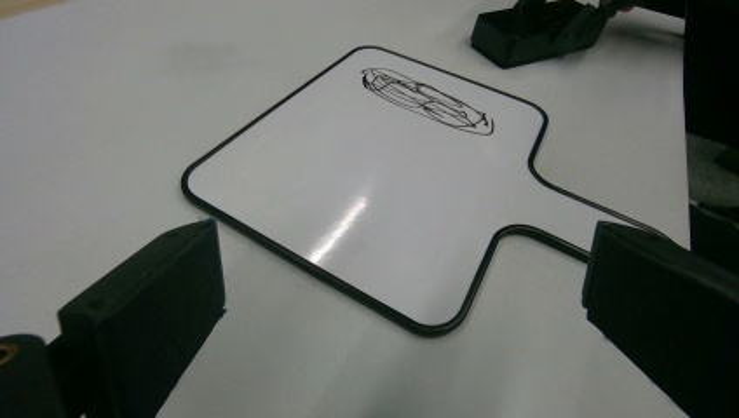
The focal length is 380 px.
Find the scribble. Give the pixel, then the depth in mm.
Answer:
(427, 98), 272 mm

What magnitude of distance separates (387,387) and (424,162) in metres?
0.130

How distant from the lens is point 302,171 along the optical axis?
0.213 meters

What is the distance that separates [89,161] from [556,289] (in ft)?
0.839

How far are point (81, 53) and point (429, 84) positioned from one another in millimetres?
263

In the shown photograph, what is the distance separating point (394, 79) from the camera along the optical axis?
11.28 inches

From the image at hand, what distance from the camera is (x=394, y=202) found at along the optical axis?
204mm

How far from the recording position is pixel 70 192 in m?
0.195

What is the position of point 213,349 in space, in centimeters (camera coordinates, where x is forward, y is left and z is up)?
(14.7, 6.1, -5.5)

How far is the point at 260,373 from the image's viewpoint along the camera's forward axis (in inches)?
5.62

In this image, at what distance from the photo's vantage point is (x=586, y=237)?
0.198 m

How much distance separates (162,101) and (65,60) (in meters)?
0.095

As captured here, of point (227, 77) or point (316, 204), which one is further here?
point (227, 77)

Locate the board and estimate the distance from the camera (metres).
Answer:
[366,199], 0.203 metres

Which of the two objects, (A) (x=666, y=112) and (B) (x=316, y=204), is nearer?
(B) (x=316, y=204)

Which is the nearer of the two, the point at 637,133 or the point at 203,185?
the point at 203,185

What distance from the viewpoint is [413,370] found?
0.148m

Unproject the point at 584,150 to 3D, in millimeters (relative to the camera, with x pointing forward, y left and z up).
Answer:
(251, -145, 39)

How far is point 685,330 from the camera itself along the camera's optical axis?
0.065 m
